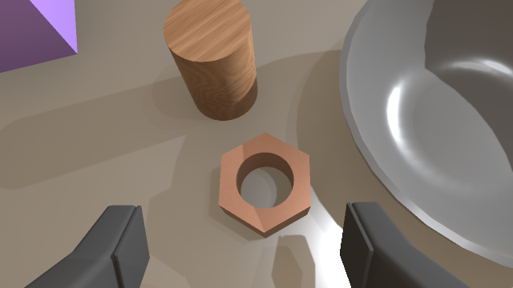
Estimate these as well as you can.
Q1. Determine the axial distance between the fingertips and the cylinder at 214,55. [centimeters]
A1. 5.0

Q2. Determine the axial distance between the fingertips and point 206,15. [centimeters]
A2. 6.5

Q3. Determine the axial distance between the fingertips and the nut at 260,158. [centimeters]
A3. 5.3

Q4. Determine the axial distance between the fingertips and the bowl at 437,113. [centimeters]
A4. 7.2

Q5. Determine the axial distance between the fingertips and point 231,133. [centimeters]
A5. 7.8

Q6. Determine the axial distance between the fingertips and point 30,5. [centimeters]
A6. 9.8

